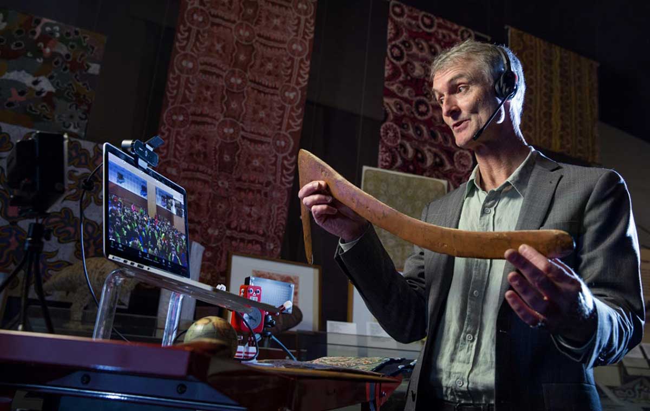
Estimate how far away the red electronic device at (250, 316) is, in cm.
163.4
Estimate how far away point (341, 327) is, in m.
4.281
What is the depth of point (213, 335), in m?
1.134
